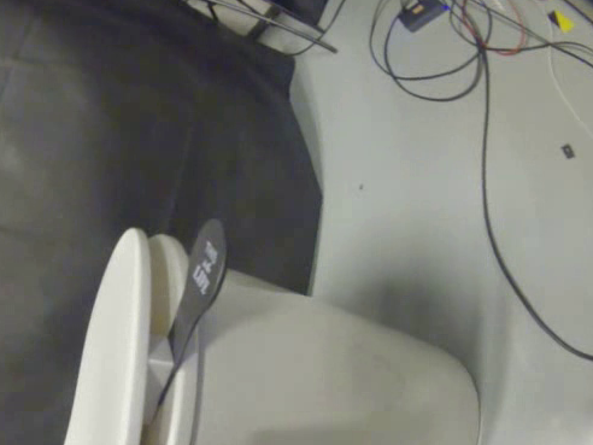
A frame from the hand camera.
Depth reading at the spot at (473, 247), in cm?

37.2 cm

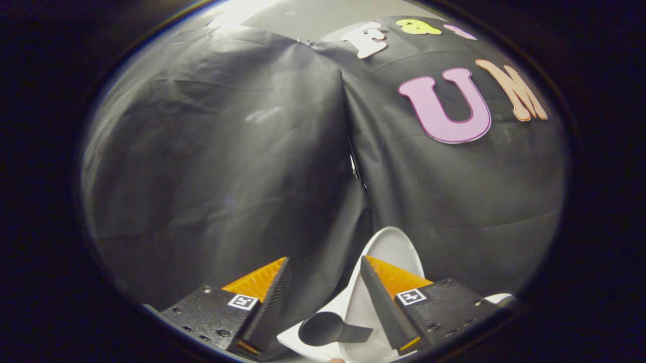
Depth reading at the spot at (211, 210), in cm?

24.6 cm

